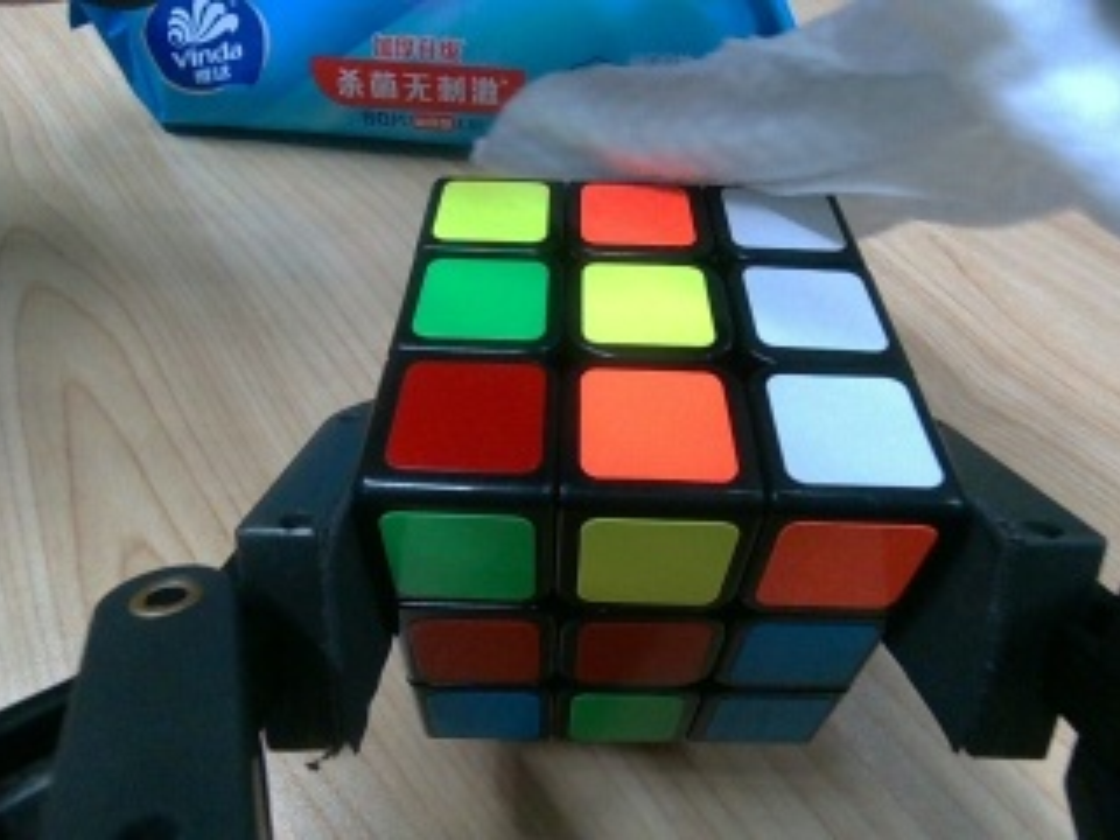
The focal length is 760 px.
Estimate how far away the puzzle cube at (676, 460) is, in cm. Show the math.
True span ~ 5.7 cm
Edges: (365, 460), (946, 460)
Apparent span = 946 - 365 = 581 px
Distance from the camera = focal length * true span / apparent span = 760 * 5.7 / 581 = 7.5 cm
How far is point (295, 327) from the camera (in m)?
0.186
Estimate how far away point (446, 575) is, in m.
0.078
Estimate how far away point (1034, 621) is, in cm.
7.0
